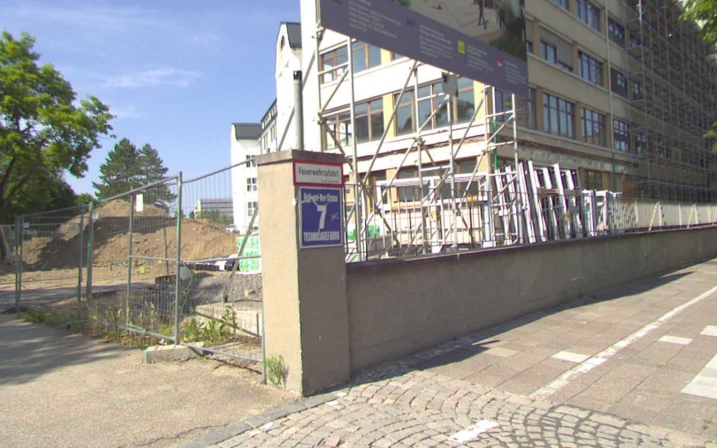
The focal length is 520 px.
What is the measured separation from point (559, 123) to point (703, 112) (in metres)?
35.5

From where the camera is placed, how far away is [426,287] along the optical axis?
560 centimetres

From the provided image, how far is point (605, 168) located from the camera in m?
37.4

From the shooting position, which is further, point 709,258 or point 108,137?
point 108,137

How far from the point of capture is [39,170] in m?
24.1

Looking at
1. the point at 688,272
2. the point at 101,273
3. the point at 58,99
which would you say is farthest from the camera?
the point at 58,99

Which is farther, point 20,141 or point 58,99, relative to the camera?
point 58,99

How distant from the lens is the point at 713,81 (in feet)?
209

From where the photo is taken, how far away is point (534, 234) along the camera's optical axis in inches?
311

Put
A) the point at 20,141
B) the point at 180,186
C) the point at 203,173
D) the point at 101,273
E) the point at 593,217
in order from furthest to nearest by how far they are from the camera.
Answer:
the point at 20,141
the point at 101,273
the point at 593,217
the point at 180,186
the point at 203,173

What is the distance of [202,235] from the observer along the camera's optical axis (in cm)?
2573

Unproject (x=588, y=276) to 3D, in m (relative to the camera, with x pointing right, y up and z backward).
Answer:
(3.88, -0.85, -9.01)

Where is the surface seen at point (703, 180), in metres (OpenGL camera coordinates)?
(40.17, 4.93, -62.45)

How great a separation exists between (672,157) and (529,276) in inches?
1788

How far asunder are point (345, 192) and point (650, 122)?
50.1m

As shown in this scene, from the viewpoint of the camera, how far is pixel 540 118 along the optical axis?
2981 centimetres

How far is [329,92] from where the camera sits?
5848mm

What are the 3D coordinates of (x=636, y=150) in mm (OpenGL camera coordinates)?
(23031, 5900, -44166)

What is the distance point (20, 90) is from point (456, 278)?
2686 centimetres

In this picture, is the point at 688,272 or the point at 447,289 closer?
the point at 447,289

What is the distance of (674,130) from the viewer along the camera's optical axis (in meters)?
53.0

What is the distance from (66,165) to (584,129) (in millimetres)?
31968

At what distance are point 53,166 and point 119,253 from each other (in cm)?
512
